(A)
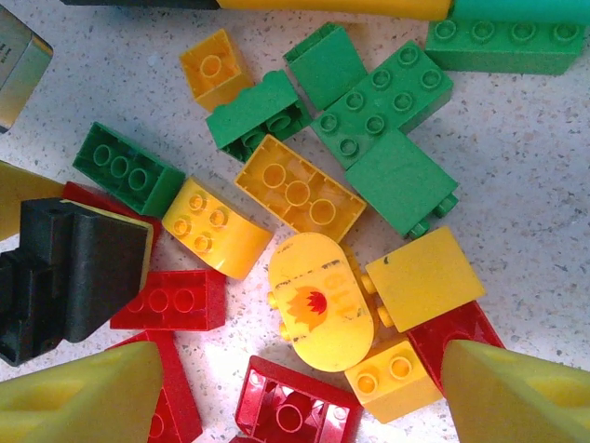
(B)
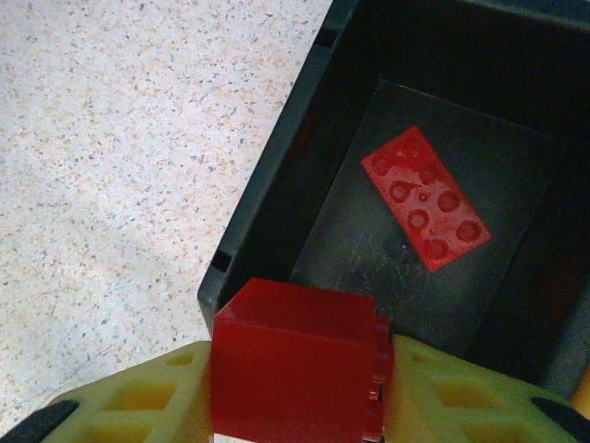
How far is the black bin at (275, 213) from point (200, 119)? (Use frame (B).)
11.8 cm.
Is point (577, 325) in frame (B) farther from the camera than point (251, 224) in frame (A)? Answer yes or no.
No.
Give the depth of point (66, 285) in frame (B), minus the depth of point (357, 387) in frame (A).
9.8 cm.
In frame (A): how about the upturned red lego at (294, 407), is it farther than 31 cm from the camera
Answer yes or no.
No.
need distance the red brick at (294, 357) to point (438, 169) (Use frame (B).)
12.6 cm.
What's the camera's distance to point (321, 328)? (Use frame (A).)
16.1 cm.
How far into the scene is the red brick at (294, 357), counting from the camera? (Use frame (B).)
8.0 cm.
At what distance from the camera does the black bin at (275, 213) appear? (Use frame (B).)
14.7 cm.
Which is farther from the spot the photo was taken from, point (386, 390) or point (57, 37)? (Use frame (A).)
Point (57, 37).
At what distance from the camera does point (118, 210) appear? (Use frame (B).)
24.4 cm.
